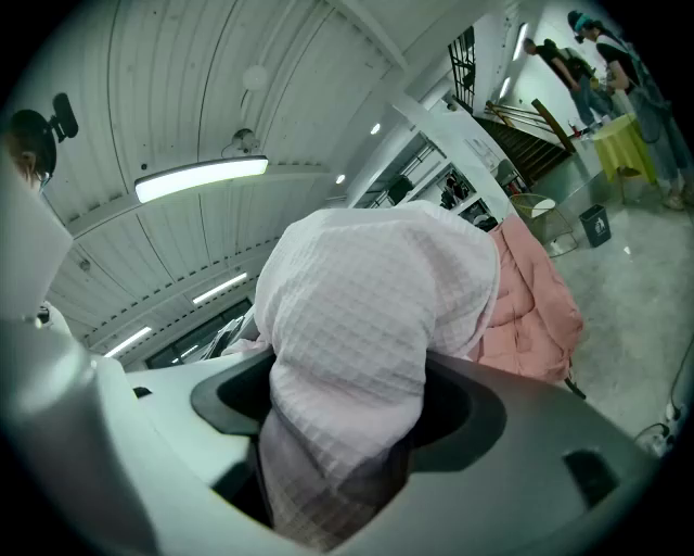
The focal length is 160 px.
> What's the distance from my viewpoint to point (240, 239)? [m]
2.64
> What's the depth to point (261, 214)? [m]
2.52
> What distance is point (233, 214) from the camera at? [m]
2.04
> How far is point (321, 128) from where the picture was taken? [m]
1.71
